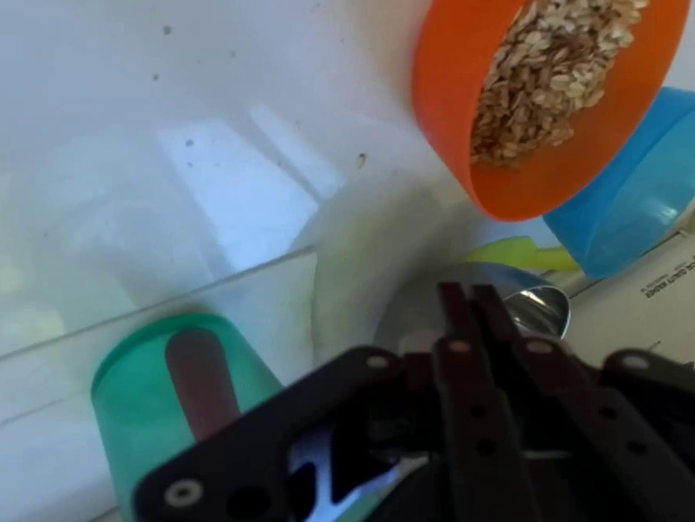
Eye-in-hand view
### Does the point at (244, 131) lie farther from the camera than the point at (557, 82)?
No.

### depth check: the point at (373, 317) beyond the point at (118, 239)?
Yes.

### Say whether the point at (613, 144) sits closer to the lens than the point at (681, 163) does.
Yes.

